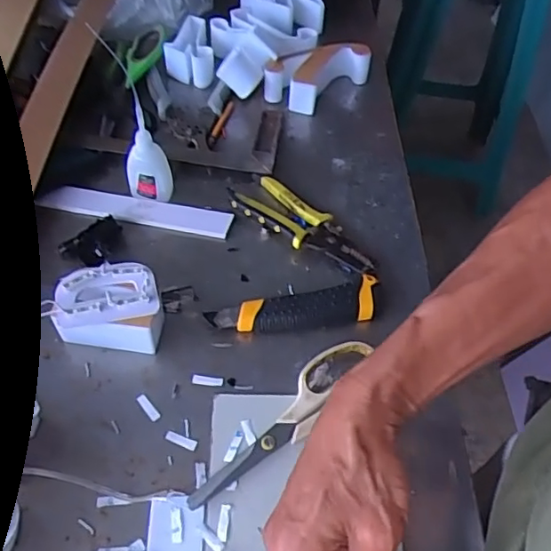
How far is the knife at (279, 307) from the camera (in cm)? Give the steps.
Opposite edges: (206, 320), (378, 280)
Real span across the line of sight ≈ 15.9 cm
Span in pixels = √((378 - 206)² + (320 - 280)²) = 177 px
Focal length ≈ 580 px
Distance = focal length · real span / span in pixels = 580 · 15.9 / 177 = 52.1 cm
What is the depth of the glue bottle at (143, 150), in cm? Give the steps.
Opposite edges: (87, 23), (134, 197)
Real span across the line of sight ≈ 17.4 cm
Span in pixels = √((134 - 87)² + (197 - 23)²) = 180 px
Distance = focal length · real span / span in pixels = 580 · 17.4 / 180 = 56.1 cm
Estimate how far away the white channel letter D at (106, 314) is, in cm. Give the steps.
Opposite edges: (49, 315), (164, 315)
Real span across the line of sight ≈ 9.9 cm
Span in pixels = 164 - 49 = 115 px
Distance = focal length · real span / span in pixels = 580 · 9.9 / 115 = 49.9 cm
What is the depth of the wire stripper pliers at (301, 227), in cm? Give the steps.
Opposite edges: (230, 187), (362, 273)
Real span across the line of sight ≈ 15.9 cm
Span in pixels = √((362 - 230)² + (273 - 187)²) = 158 px
Distance = focal length · real span / span in pixels = 580 · 15.9 / 158 = 58.4 cm
